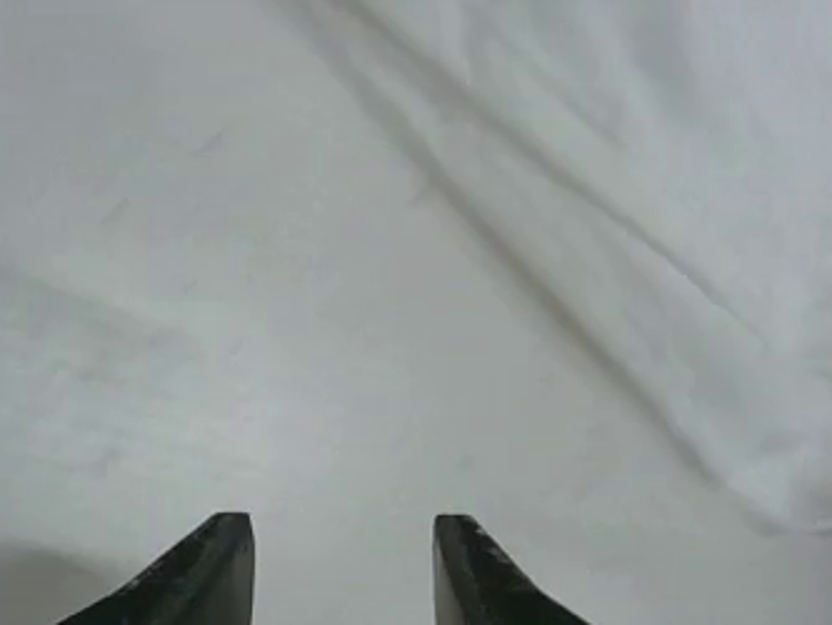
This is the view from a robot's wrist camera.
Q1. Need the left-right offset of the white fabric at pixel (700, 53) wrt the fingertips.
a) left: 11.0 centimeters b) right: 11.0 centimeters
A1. b

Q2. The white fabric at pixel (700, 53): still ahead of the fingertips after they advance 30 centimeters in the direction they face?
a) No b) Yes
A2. a

